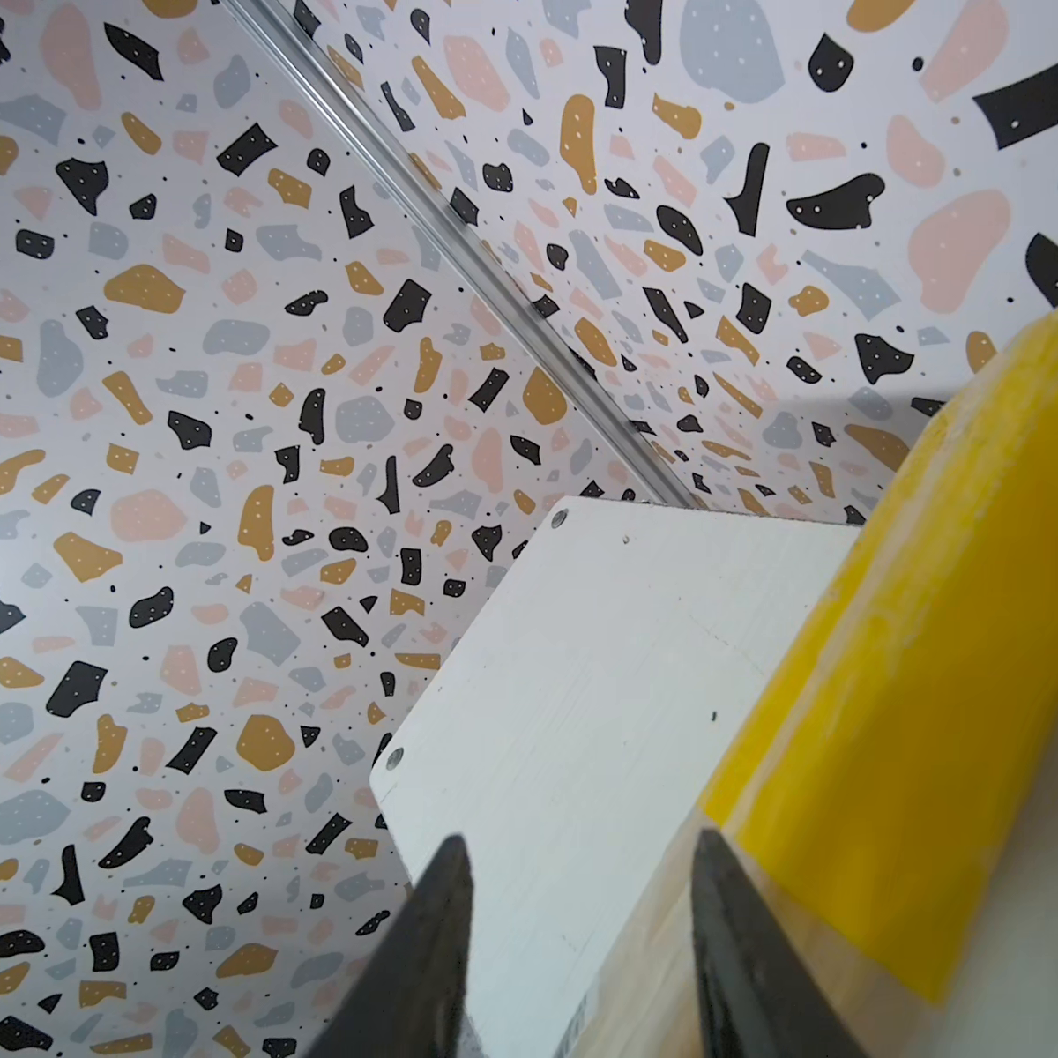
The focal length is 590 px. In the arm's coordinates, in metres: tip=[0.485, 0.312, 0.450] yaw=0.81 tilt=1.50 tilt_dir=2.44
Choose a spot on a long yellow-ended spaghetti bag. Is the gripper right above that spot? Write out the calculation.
Long yellow-ended spaghetti bag: pixel (990, 516)
Spot straight below the gripper: (813, 1046)
Offset right in the picture ≈ 0.084 m
Offset up in the picture ≈ 0.052 m
Picture right, in the arm's axes = (cos(yaw), sin(yaw)) = (cos(0.81), sin(0.81)) = (0.689, 0.724)
Picture up, in the arm's axes = (-sin(yaw), cos(yaw)) = (-0.724, 0.689)
Move = offset right × picture right + offset up × picture up = 0.084 × (0.689, 0.724) + 0.052 × (-0.724, 0.689) = (0.020, 0.097) m
Goal = tip + move = (0.485, 0.312) + (0.020, 0.097) = (0.505, 0.409) m
Distance to move = √(0.020² + 0.097²) = 0.099 m
Lined up (within 0.02 m)? 0.099 ≥ 0.02, so no
